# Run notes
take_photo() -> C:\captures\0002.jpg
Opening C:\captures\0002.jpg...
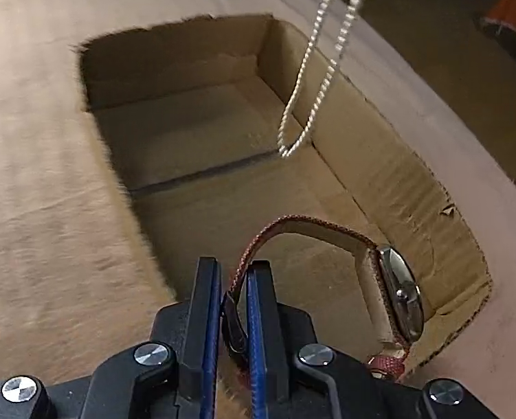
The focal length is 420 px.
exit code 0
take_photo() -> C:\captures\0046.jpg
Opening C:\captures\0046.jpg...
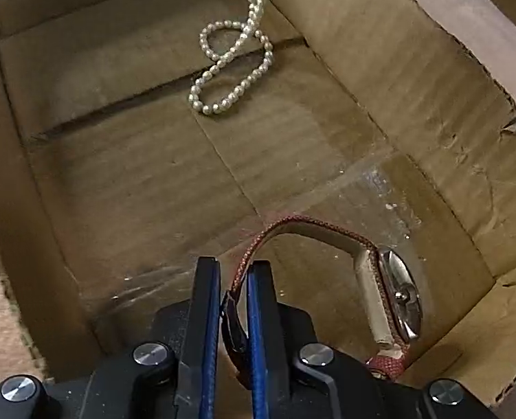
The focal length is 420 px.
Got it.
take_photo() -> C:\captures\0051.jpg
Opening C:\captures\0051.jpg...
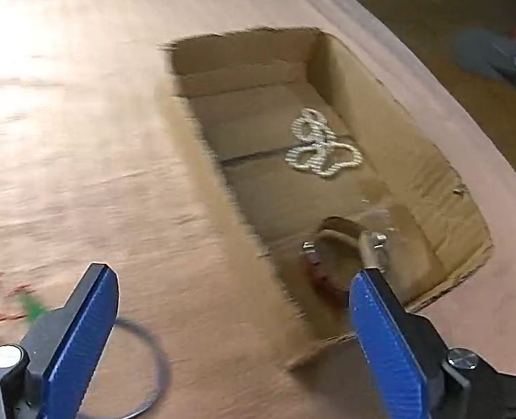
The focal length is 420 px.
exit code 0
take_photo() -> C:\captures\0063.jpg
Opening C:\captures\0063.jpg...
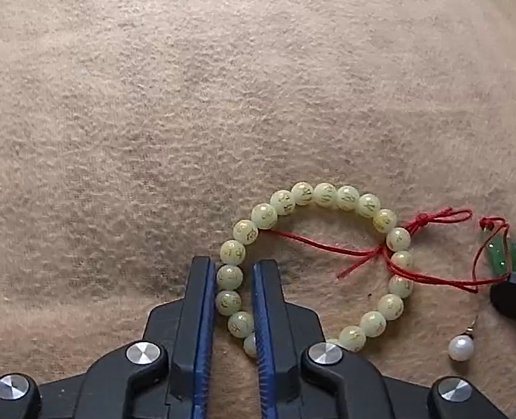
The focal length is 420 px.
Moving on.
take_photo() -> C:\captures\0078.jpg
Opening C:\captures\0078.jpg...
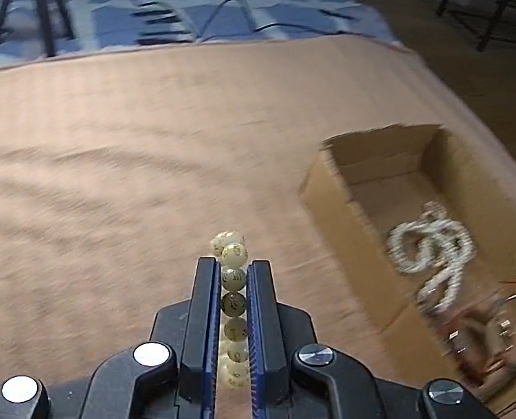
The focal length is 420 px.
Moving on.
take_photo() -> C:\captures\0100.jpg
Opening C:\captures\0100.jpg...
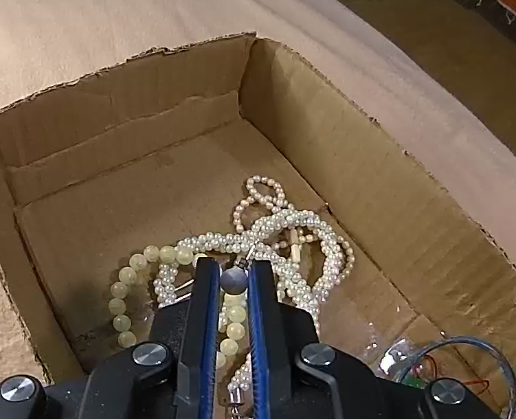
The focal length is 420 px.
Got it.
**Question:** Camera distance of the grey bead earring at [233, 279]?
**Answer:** 127 millimeters

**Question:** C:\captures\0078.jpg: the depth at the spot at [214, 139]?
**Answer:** 414 millimeters

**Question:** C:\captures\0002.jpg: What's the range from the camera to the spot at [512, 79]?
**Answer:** 1248 millimeters

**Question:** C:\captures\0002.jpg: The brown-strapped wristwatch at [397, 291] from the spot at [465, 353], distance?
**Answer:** 188 millimeters

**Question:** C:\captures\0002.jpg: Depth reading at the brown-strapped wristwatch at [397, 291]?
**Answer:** 130 millimeters

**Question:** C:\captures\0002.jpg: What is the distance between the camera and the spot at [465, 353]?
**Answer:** 265 millimeters

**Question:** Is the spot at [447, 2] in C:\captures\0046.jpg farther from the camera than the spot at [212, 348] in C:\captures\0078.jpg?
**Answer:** yep

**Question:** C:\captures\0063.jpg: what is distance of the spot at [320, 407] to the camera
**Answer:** 73 millimeters

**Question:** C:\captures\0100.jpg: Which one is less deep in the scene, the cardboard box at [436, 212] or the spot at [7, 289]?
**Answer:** the spot at [7, 289]

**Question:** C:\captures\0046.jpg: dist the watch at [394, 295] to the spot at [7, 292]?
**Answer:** 111 millimeters

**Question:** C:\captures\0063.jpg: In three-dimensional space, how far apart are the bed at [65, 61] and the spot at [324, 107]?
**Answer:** 100 millimeters

